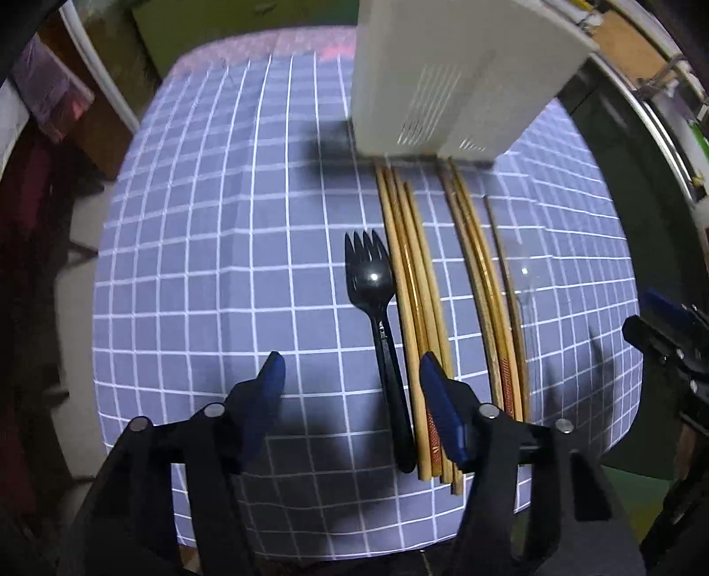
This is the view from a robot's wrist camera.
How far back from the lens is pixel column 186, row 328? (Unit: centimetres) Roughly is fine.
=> 17cm
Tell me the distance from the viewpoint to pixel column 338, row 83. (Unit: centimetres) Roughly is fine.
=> 23cm
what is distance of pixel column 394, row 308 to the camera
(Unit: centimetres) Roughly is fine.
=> 18cm
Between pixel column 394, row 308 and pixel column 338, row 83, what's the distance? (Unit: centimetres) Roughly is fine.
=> 24cm
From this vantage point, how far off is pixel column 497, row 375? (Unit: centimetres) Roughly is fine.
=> 18cm
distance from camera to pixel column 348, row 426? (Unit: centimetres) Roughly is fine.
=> 16cm
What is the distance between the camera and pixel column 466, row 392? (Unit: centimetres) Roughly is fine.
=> 8cm
